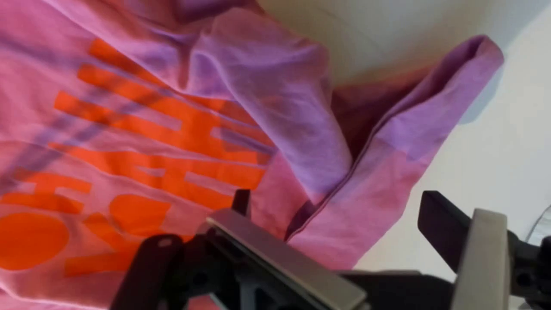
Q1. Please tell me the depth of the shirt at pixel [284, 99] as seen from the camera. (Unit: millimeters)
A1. 160 mm

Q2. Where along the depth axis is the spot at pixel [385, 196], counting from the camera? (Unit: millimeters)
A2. 204 mm

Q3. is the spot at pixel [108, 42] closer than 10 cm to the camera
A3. no

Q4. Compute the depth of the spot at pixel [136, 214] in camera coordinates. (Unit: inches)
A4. 8.1 in

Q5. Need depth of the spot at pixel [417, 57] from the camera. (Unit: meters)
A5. 0.192 m

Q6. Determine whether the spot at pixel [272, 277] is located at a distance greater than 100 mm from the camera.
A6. no

